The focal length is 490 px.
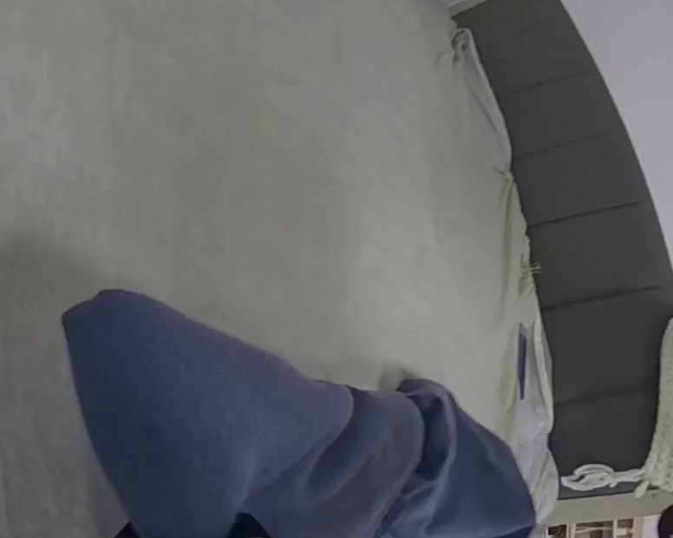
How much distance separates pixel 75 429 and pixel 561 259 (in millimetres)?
880

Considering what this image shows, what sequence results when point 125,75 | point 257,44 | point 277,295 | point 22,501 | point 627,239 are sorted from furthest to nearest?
point 627,239, point 257,44, point 277,295, point 125,75, point 22,501

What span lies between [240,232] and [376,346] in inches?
6.08

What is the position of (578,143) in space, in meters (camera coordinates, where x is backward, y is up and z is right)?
(-0.911, 0.246, 0.493)

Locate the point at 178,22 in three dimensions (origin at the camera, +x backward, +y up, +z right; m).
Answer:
(-0.237, 0.135, -0.078)

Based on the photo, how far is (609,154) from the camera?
87.4 cm

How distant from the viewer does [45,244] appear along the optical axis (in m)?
0.15

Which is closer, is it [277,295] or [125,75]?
[125,75]

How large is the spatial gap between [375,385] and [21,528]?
0.850 ft

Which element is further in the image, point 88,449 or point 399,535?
point 399,535

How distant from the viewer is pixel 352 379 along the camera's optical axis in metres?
0.32

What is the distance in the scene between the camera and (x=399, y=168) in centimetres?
47.3

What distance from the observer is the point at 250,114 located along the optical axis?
27.6 centimetres

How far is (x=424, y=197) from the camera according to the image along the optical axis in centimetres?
52.1

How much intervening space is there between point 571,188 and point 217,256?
85.4cm

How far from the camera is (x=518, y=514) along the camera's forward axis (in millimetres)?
319

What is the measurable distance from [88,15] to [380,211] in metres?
0.28

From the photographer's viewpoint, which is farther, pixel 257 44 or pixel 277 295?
pixel 257 44

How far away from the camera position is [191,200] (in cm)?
21.8

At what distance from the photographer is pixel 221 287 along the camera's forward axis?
0.738 feet

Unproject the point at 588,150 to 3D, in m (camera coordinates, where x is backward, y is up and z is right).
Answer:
(-0.897, 0.230, 0.506)

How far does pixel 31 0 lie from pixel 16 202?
94 millimetres

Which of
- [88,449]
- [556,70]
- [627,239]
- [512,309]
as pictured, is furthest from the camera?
[556,70]
